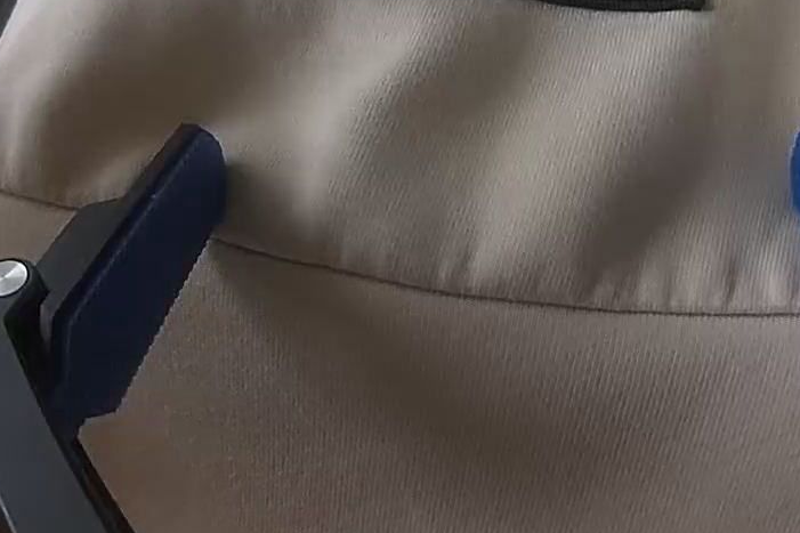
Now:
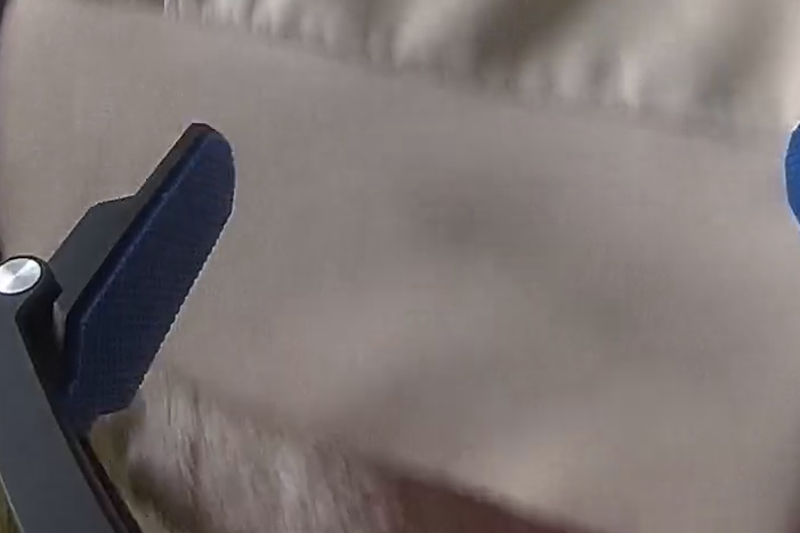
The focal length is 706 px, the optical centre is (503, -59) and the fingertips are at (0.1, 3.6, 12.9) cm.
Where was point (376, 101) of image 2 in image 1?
[455, 329]
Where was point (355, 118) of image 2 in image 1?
[432, 355]
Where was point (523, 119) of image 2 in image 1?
[645, 334]
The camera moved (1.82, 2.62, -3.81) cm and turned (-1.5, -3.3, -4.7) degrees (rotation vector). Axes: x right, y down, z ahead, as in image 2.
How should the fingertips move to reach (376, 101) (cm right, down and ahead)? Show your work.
Same point in image 1: (455, 329)
Lens distortion: too large to triangulate
Depth by eye: about 13.9 cm
Right of the camera = (x - centre x) * depth / focal length = (376 - 503) * 13.9 / 706 = -2.5 cm
Down from the camera = (y - centre y) * depth / focal length = (101 - (-59)) * 13.9 / 706 = 3.2 cm
From the fingertips = (right, down, depth) - fingertips = (-2.5, 3.2, 13.9) - (0.1, 3.6, 12.9) = (-2.6, -0.4, 1.0) cm
Between the fingers? maybe
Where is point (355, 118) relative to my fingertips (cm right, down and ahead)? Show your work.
Same point in image 1: (432, 355)
Lens distortion: too large to triangulate
Depth by eye: about 13.8 cm
Right of the camera: about -3.0 cm
Down from the camera: about 3.6 cm
From the fingertips = (right, down, depth) - fingertips = (-3.0, 3.6, 13.8) - (0.1, 3.6, 12.9) = (-3.1, 0.0, 0.9) cm
Between the fingers? maybe
